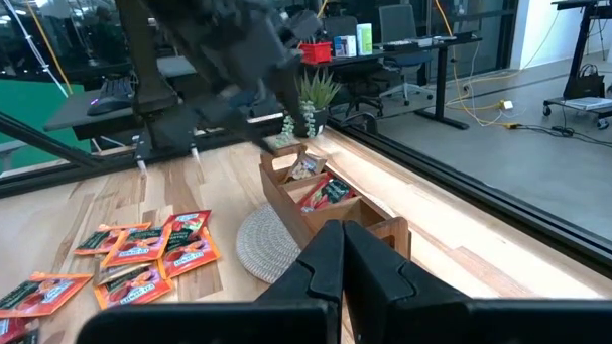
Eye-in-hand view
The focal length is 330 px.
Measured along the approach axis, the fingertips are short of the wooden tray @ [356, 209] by 23 centimetres.
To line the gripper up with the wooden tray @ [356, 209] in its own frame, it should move 3 centimetres right and 10 centimetres down.
